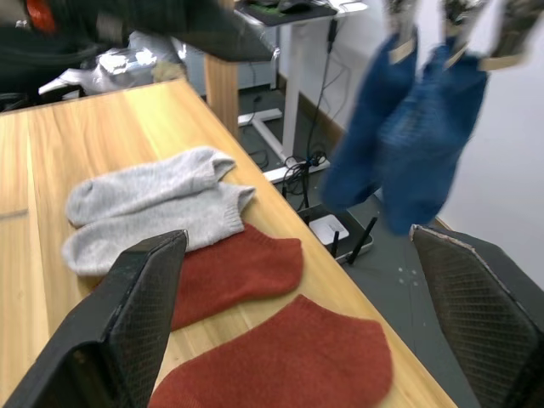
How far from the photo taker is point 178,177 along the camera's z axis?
14.80 inches

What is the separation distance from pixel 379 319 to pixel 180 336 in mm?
169

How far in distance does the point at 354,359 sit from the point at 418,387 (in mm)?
52

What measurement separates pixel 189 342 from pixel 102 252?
0.359 ft

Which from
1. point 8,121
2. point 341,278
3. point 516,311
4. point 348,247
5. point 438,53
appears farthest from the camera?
point 348,247

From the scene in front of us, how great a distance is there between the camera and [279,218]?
35.2cm

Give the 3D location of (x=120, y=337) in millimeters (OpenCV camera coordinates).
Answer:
(-28, 25, 61)

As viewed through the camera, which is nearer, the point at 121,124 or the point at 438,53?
the point at 438,53

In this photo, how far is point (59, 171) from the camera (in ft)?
1.275

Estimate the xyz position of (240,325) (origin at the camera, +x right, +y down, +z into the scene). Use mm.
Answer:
(-26, 103, 277)

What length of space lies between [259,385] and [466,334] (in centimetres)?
19.8

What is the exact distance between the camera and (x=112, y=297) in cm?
6.5

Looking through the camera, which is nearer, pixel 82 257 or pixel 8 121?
pixel 82 257

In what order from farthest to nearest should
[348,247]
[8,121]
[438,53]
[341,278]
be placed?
[348,247], [8,121], [341,278], [438,53]

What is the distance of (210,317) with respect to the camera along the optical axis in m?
0.280

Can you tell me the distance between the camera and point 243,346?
26.0 centimetres

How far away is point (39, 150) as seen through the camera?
1.356 ft

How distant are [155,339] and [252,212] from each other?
28.0cm

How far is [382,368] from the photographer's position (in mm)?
256

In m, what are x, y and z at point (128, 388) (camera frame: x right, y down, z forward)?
(-0.028, 0.036, 0.064)

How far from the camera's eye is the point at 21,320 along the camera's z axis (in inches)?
10.36

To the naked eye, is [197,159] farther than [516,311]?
Yes

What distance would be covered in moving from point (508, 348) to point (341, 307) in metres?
0.239
